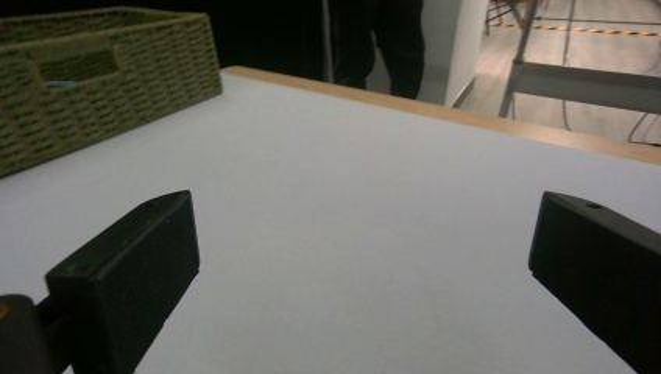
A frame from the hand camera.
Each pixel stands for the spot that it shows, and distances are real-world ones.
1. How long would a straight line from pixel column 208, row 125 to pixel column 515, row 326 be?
16.2 inches
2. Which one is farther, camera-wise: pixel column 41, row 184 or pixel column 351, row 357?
pixel column 41, row 184
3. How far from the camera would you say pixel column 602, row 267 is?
2.8 inches
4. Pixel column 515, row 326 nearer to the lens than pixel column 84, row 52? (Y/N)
Y
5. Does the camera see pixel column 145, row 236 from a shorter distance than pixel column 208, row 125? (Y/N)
Y
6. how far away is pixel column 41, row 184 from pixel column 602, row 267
17.9 inches
